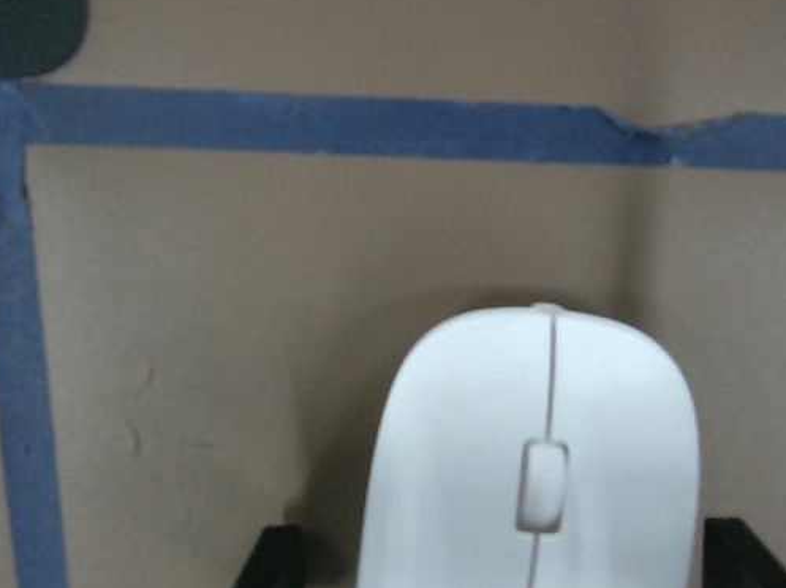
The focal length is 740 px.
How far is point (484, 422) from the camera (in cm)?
12.3
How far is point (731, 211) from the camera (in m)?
0.13
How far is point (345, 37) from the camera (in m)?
0.12
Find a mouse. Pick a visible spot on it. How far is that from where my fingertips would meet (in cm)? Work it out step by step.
Where the fingertips would meet: at (498, 544), depth ≈ 16.0 cm
Mouse: at (530, 508), depth ≈ 12.2 cm
Forward = object depth - fingertip depth = 12.2 - 16.0 = -3.8 cm
Right of the fingertips ≈ 0.3 cm
Down from the fingertips ≈ -2.0 cm
Straight-line distance = √(forward² + right² + down²) = √((-3.8)² + 0.3² + (-2.0)²) = 4.3 cm
